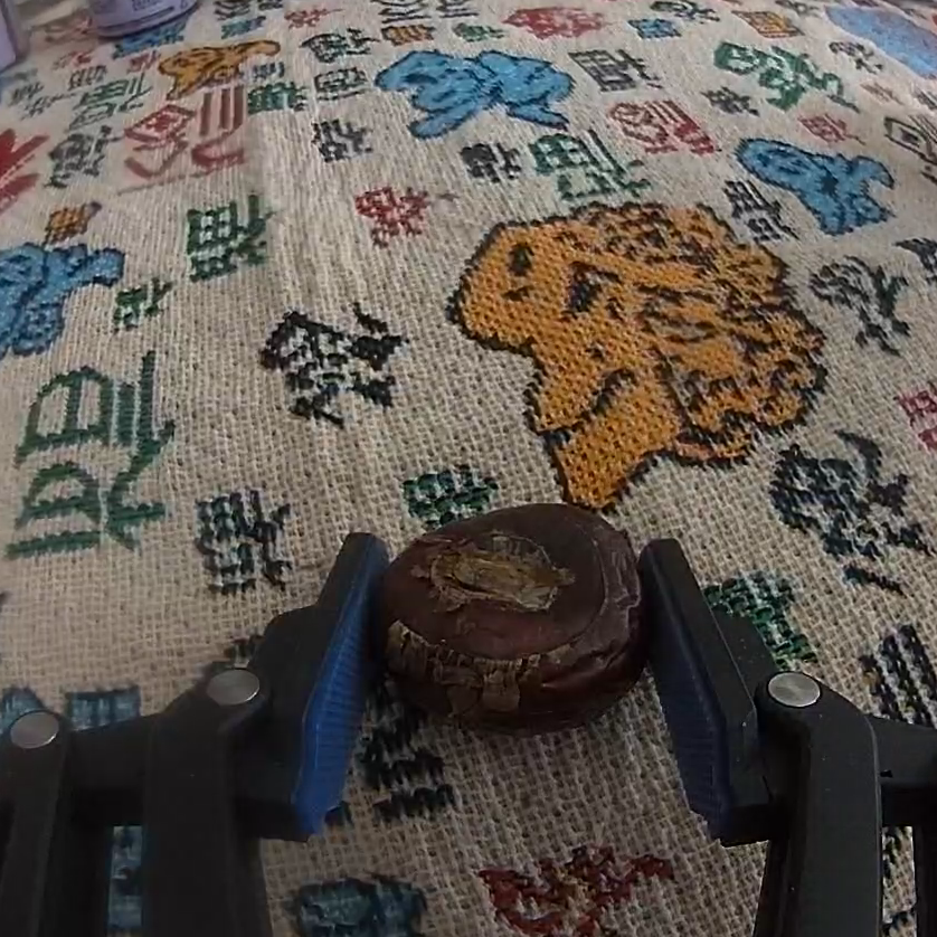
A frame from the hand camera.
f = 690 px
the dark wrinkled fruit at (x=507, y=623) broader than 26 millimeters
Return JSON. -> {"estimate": true}
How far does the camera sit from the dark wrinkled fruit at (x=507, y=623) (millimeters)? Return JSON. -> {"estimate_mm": 96}
